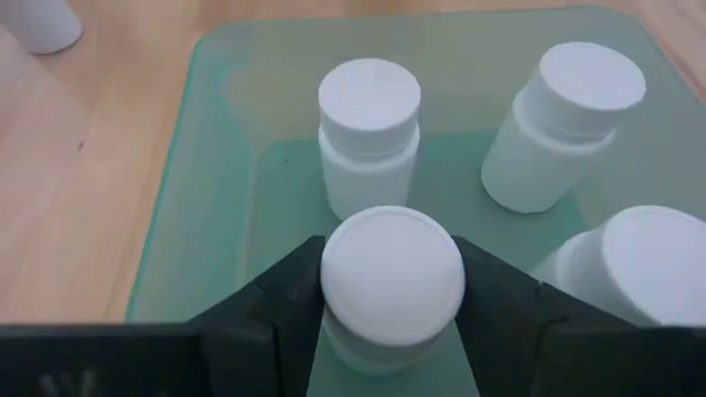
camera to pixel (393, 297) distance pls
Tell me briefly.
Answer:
I'd say 8.5cm.
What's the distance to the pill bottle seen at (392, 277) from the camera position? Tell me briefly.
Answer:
Looks like 8.8cm.
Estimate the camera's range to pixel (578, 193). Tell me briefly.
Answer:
Roughly 18.0cm from the viewpoint.
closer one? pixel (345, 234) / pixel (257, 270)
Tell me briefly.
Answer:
The closer one is pixel (345, 234).
